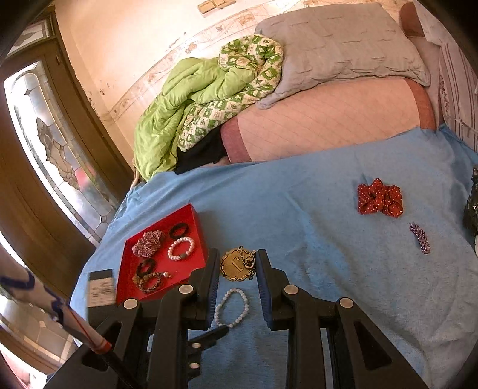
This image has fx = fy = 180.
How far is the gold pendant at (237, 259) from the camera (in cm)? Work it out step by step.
True size ≈ 2.5 cm
Opposite edges: (237, 247), (237, 281)
Size in pixels = 281 − 247 = 34 px
Depth = focal length × true size ÷ size in pixels = 180 × 2.5 ÷ 34 = 13.2 cm
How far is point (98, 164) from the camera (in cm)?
95.1
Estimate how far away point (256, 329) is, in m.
0.21
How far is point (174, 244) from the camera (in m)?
0.41
